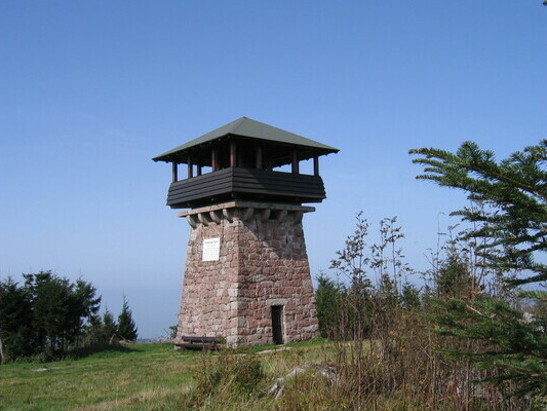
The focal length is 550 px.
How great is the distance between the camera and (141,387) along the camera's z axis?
29.1ft

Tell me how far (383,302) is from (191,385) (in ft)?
11.3

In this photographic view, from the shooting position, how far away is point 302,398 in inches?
217

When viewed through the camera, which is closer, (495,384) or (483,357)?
(483,357)

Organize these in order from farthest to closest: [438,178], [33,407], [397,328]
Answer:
[33,407] > [397,328] > [438,178]

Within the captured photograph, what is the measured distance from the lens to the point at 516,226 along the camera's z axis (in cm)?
341

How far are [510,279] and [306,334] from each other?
1393 centimetres

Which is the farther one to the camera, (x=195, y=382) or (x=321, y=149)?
(x=321, y=149)

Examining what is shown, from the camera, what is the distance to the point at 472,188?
10.7 ft

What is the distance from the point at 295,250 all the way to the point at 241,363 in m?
10.5

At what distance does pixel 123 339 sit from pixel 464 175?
21.7 m

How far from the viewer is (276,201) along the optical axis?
17469 millimetres

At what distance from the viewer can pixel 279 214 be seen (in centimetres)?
1711

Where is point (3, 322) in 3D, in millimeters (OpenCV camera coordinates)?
(-8503, 3670, 17401)

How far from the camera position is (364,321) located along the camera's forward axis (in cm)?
593

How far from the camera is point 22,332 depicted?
17.2 m

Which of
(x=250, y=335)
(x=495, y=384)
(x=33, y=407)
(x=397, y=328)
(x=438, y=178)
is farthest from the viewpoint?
(x=250, y=335)

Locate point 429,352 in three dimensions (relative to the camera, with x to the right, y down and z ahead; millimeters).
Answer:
(1515, 1430, 5314)

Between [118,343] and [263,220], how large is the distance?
7.97 m

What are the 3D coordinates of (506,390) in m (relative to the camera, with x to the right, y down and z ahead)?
(2.10, 1.67, 4.94)

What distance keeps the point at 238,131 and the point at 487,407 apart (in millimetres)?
12222

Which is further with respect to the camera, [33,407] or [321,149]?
[321,149]

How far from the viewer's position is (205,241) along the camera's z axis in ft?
57.3
